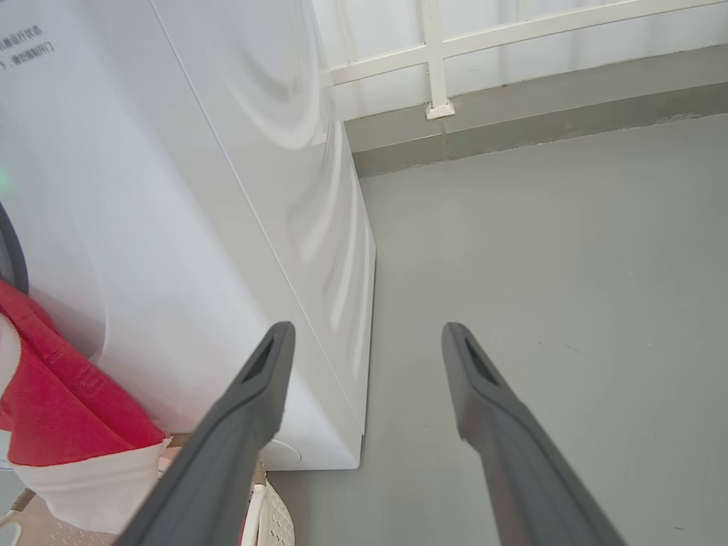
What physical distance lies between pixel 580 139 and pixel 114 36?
1020mm

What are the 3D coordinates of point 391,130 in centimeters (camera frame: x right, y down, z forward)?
(8.0, -40.1, 110.3)

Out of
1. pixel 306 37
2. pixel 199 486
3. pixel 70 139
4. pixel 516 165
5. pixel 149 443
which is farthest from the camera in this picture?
pixel 516 165

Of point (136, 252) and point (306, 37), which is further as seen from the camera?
point (306, 37)

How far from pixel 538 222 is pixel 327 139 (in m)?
0.450

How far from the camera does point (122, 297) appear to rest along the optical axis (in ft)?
0.819

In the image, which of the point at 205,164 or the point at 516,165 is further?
the point at 516,165

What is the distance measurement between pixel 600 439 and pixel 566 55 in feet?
3.649

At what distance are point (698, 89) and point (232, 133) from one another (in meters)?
1.087

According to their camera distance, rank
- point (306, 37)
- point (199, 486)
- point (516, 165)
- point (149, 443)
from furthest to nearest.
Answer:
1. point (516, 165)
2. point (306, 37)
3. point (149, 443)
4. point (199, 486)

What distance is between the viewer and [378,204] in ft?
3.186

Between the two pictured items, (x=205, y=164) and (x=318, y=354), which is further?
(x=318, y=354)

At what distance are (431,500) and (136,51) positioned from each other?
0.448m

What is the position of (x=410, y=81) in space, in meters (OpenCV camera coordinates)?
(0.135, -0.548, 1.128)

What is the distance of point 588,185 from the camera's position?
781 mm

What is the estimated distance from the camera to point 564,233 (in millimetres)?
684

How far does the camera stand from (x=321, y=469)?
1.453ft

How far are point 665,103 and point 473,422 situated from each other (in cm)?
113.1

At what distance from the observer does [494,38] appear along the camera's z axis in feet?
3.301

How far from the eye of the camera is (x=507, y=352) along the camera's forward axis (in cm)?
52.0

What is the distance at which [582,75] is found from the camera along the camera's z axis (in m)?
1.082

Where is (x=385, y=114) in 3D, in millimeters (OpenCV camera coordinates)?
(69, -488, 1210)

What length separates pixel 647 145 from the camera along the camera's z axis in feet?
2.741
